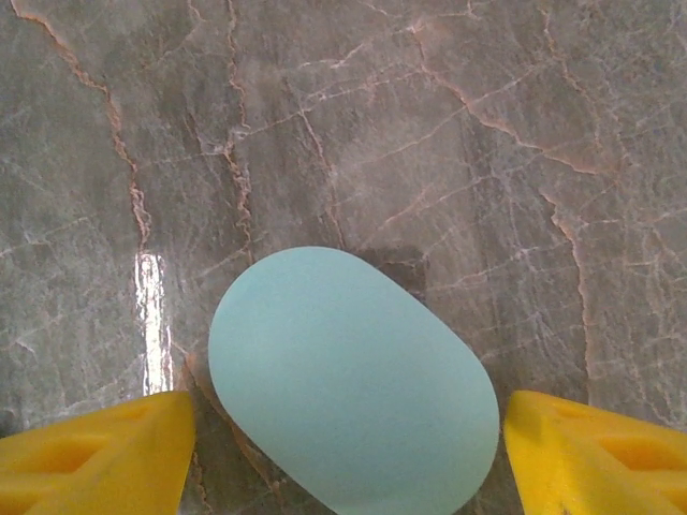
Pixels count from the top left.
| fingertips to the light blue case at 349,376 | 2.1 centimetres |
